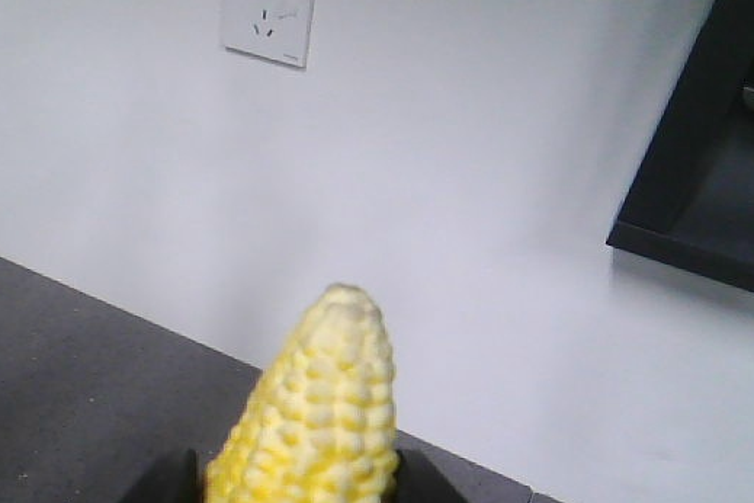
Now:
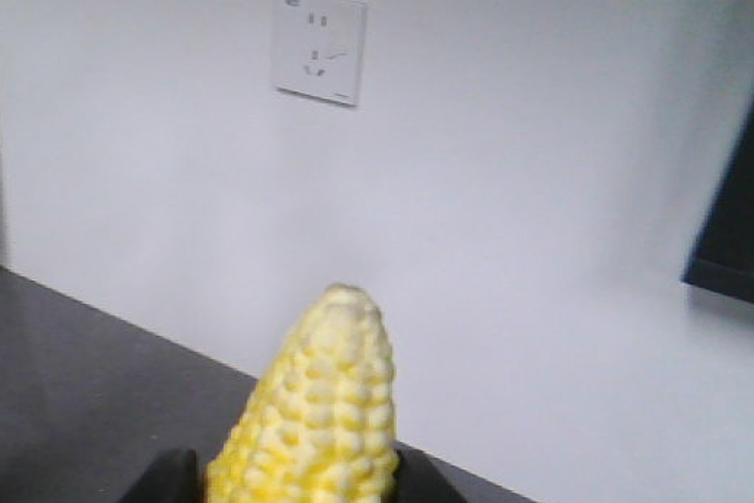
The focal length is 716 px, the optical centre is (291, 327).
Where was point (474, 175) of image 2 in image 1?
[413, 140]
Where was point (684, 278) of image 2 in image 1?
[610, 241]
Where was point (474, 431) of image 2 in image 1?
[411, 394]
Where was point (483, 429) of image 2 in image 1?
[419, 393]
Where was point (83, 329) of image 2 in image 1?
[20, 293]
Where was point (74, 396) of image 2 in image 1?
[10, 359]
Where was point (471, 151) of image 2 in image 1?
[411, 116]
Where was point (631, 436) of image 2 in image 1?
[558, 398]
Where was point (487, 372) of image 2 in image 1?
[424, 337]
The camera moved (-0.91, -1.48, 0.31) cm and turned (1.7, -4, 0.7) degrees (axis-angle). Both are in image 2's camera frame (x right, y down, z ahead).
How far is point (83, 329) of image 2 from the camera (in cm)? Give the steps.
Same point in image 1: (20, 293)
Lens distortion: small
Corrected for the turn = (20, 293) rotated by (-1.7, 4, -0.7) degrees = (76, 318)
Shift in y = 318 − 329 = -11 px
Pixels from centre = 318 − 327 = -9 px
Depth = (focal length × move down − pixels from centre × move ahead) ÷ shift = (716 × (-1.48) − (-9) × 0.31) ÷ (-11) = (-1059.68 − (-2.79)) ÷ (-11) = -1056.89 ÷ (-11) = 96.1 cm
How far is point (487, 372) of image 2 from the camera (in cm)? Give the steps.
Same point in image 1: (424, 337)
Lens distortion: small
Corrected for the turn = (424, 337) rotated by (-1.7, 4, -0.7) degrees = (477, 357)
Shift in y = 357 − 372 = -15 px
Pixels from centre = 357 − 327 = 30 px
Depth = (focal length × move down − pixels from centre × move ahead) ÷ shift = (716 × (-1.48) − 30 × 0.31) ÷ (-15) = (-1059.68 − 9.3) ÷ (-15) = -1068.98 ÷ (-15) = 71.3 cm
